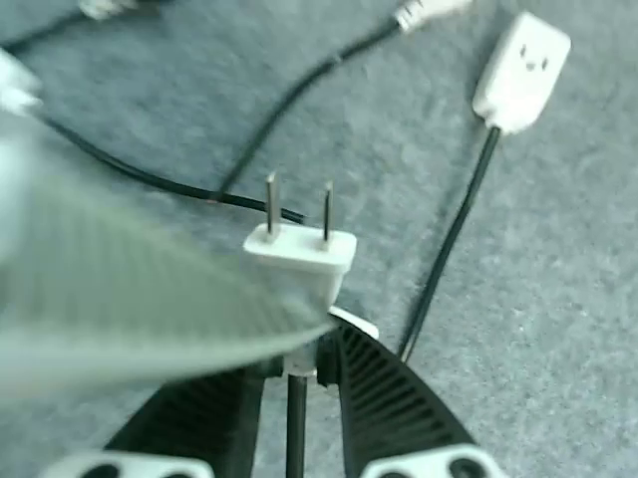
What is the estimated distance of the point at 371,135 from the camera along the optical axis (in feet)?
0.72

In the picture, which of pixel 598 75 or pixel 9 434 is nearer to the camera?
pixel 9 434

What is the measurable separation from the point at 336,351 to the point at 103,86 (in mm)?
169

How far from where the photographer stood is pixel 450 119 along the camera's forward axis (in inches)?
8.82

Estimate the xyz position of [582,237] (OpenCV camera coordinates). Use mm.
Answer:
(126, -1, 227)

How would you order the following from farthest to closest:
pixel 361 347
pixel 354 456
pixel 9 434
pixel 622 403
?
pixel 622 403
pixel 9 434
pixel 361 347
pixel 354 456

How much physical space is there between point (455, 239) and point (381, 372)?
4.81 inches

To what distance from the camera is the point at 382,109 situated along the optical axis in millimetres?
220

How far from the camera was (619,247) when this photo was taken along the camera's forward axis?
229 millimetres

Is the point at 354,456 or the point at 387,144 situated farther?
the point at 387,144

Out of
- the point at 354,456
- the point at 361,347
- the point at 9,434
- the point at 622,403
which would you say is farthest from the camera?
the point at 622,403

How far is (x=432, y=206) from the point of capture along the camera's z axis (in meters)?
0.22

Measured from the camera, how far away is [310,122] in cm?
21.5

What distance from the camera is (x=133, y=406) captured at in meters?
0.20

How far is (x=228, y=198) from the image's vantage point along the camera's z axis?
7.89 inches

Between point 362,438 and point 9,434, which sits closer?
point 362,438

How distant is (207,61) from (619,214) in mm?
218

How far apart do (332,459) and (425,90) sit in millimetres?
180

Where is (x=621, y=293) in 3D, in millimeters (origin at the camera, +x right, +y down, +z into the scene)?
(146, 27, 227)

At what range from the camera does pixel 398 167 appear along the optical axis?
21.9 cm

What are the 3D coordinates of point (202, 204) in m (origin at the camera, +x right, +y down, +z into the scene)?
(-0.059, -0.016, 0.206)

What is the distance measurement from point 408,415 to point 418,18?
0.19m

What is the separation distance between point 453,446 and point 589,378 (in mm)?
179
